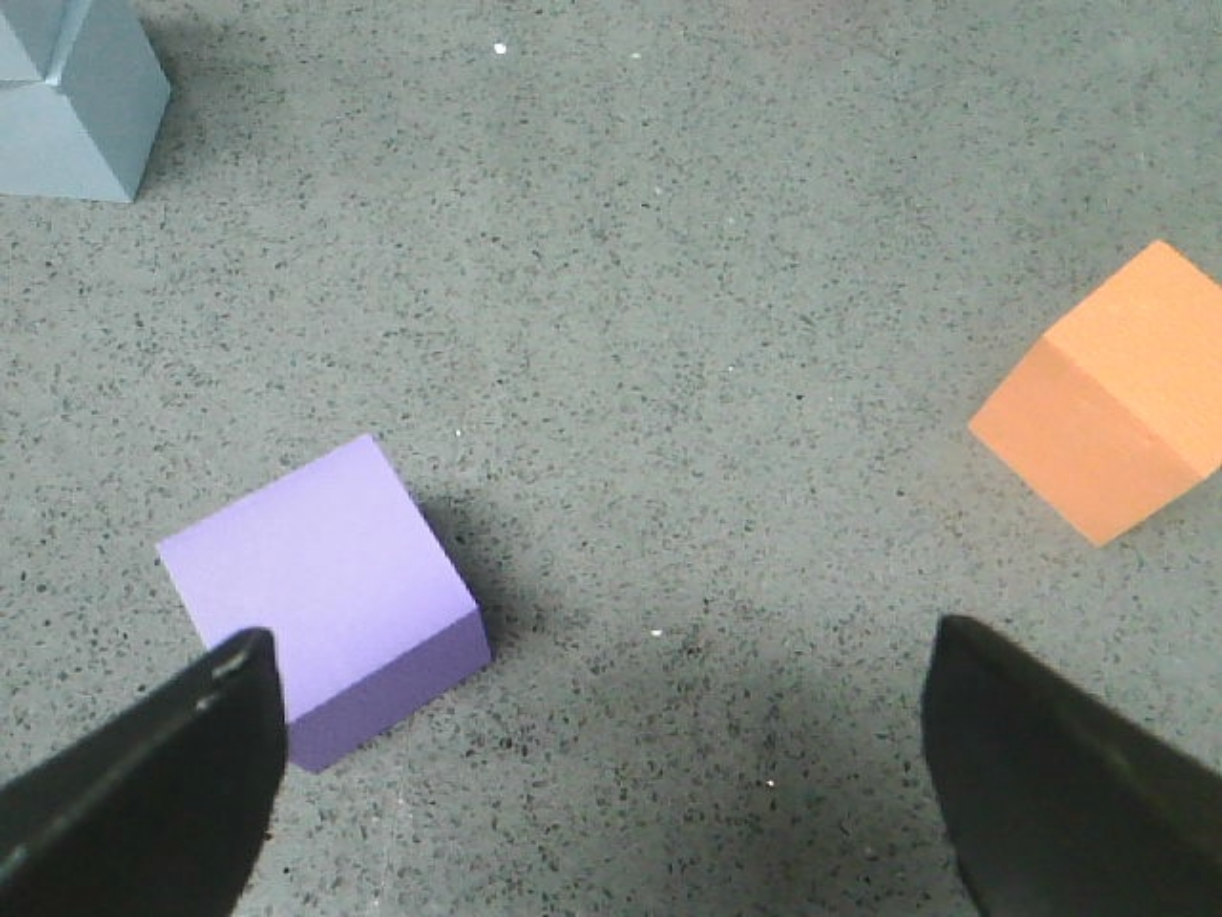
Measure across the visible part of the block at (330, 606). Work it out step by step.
Physical span ≈ 7.7 cm
Edge pixels: (259, 491), (399, 718)
Span in pixels = √((399 - 259)² + (718 - 491)²) = 267 px
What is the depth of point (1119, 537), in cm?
32.2
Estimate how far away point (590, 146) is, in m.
0.386
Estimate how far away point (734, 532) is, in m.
0.316
